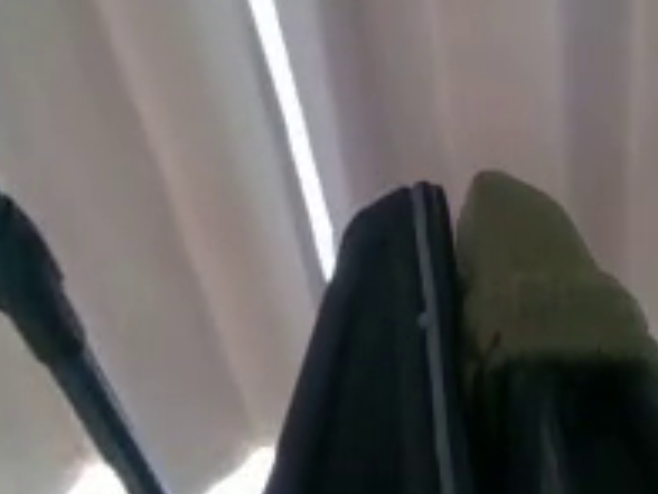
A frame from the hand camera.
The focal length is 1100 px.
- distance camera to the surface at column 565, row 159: 0.80 meters
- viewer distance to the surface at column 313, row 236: 0.86 meters
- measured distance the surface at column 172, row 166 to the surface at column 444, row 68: 0.22 meters
